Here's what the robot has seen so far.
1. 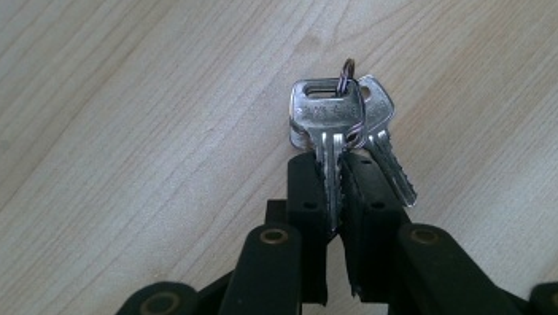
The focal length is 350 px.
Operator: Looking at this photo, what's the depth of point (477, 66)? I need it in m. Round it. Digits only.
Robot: 0.13
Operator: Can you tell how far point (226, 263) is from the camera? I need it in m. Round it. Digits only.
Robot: 0.13
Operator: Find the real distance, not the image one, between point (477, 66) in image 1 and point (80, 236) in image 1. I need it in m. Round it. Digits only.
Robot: 0.17
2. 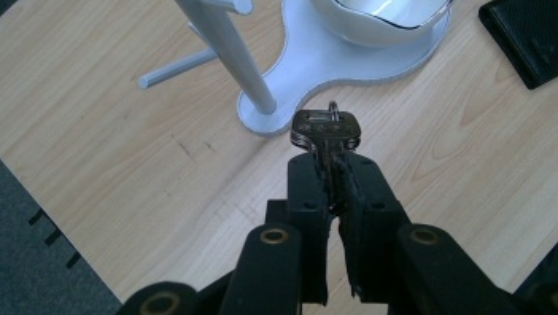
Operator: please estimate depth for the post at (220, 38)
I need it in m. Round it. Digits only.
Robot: 0.20
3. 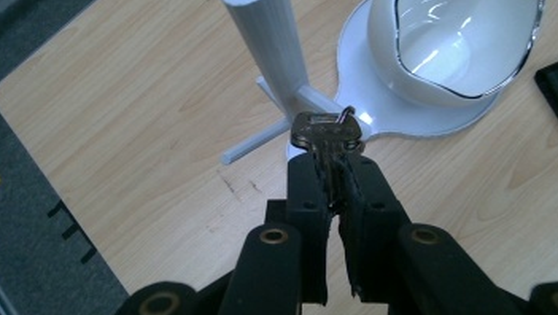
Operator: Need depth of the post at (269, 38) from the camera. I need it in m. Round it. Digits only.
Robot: 0.12
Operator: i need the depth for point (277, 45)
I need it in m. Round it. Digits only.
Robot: 0.12
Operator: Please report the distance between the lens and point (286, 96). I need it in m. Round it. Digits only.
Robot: 0.17
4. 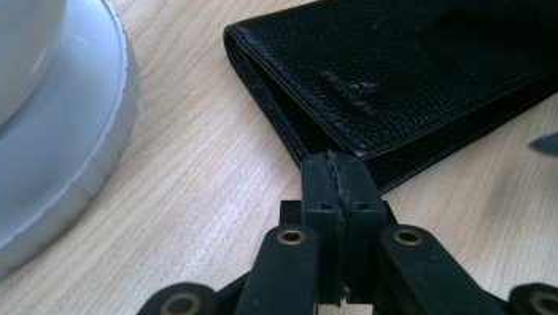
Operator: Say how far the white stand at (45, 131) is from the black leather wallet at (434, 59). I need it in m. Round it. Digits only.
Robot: 0.14
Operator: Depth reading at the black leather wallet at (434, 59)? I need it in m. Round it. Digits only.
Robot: 0.13
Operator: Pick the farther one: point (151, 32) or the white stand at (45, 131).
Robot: point (151, 32)
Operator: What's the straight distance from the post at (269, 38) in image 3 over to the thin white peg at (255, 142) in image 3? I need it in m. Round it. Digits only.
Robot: 0.09
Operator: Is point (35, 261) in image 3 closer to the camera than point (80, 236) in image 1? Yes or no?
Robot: no
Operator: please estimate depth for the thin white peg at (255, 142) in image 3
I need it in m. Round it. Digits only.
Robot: 0.20
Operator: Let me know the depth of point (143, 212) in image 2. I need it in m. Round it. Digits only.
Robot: 0.35
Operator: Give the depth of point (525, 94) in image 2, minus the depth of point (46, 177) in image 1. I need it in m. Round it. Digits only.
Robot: 0.18
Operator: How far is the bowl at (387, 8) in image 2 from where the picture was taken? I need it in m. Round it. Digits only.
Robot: 0.34
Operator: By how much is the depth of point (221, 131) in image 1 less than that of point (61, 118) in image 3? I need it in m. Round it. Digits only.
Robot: 0.27
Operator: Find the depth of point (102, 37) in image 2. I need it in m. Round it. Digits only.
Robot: 0.40
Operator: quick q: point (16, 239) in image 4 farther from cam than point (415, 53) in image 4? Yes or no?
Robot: no
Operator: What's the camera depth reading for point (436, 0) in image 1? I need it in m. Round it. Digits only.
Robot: 0.13
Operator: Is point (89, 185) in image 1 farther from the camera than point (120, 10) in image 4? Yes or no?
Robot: no
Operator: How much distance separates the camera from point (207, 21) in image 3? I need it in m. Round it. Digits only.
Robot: 0.40
